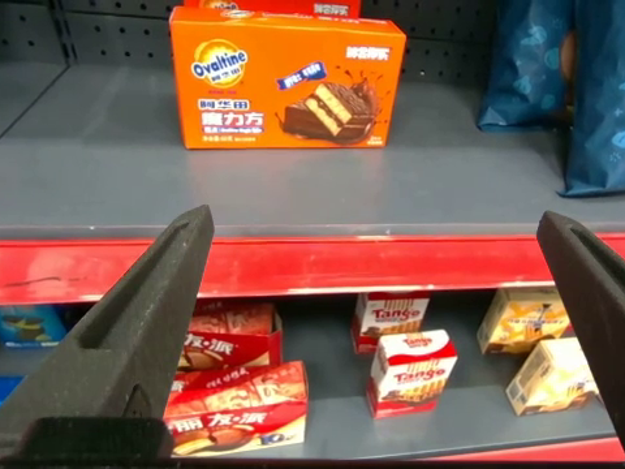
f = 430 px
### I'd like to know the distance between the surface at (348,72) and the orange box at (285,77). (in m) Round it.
approximately 0.05 metres

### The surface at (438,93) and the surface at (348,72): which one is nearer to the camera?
the surface at (348,72)

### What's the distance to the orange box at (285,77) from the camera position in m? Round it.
approximately 0.32 metres

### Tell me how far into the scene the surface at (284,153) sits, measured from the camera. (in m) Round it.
approximately 0.36 metres

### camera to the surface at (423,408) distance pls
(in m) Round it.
approximately 0.60 metres

